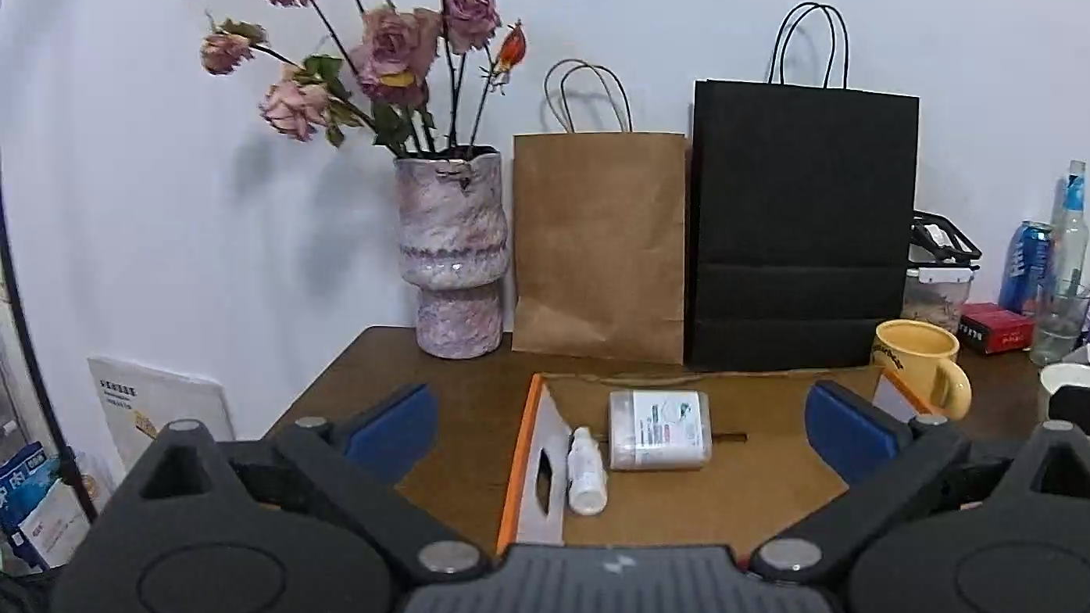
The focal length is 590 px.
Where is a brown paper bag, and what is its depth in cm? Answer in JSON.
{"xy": [598, 245], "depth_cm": 68.5}
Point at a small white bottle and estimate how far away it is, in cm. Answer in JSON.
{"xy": [586, 471], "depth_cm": 43.2}
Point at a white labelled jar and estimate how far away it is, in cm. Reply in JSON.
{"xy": [659, 429], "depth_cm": 46.4}
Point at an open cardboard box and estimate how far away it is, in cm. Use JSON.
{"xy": [782, 490], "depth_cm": 44.5}
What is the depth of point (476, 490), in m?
0.44
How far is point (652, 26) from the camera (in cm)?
68.4
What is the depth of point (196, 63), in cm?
69.3
